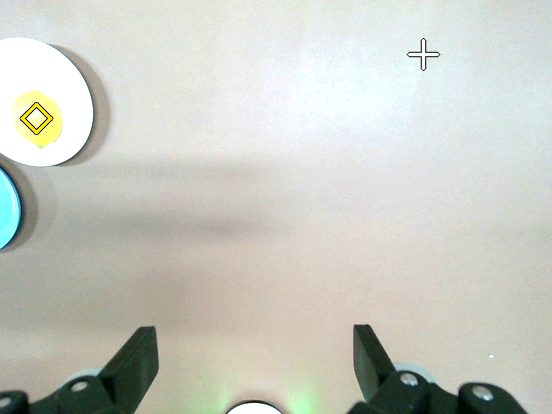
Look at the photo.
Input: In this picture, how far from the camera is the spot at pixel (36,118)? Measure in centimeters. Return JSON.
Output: {"estimate_cm": 50.5}
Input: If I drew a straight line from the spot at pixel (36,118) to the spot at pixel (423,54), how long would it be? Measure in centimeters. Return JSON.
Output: {"estimate_cm": 61.3}
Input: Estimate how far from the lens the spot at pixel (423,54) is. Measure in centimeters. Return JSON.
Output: {"estimate_cm": 53.3}
